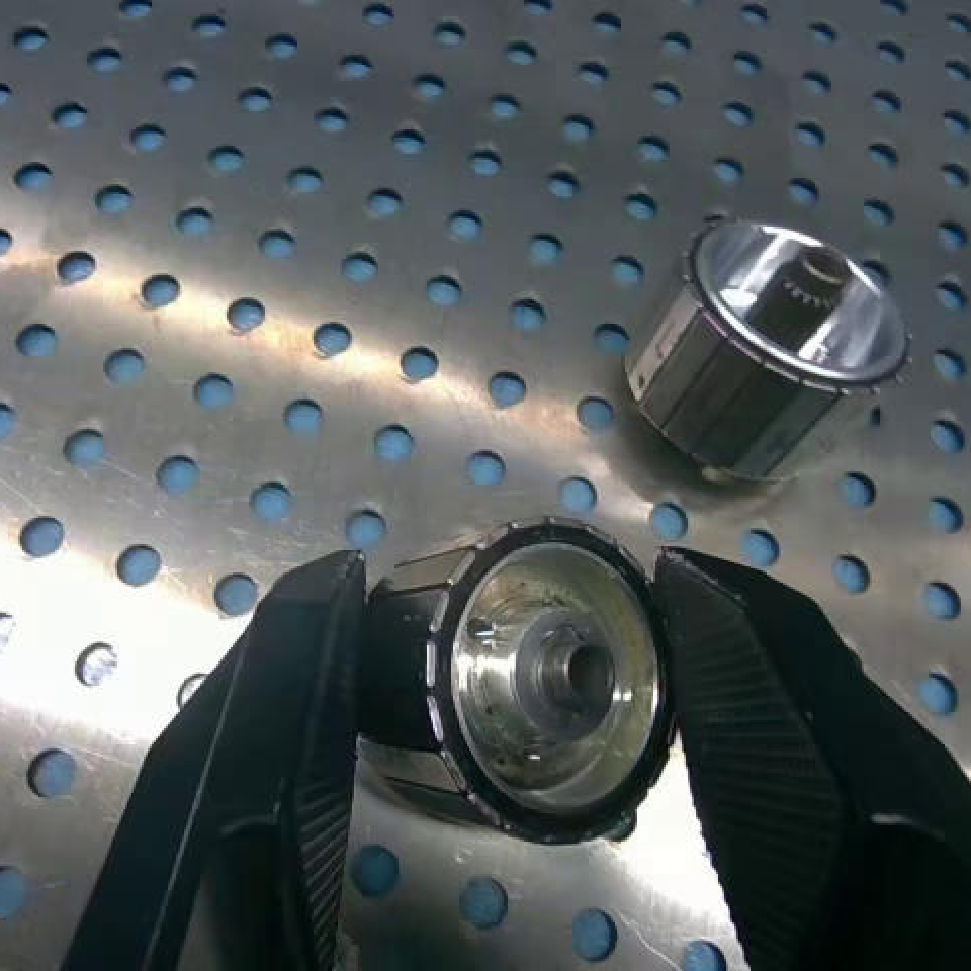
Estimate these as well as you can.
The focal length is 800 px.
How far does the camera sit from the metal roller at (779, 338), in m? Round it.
0.14

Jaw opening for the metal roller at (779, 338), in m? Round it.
0.04

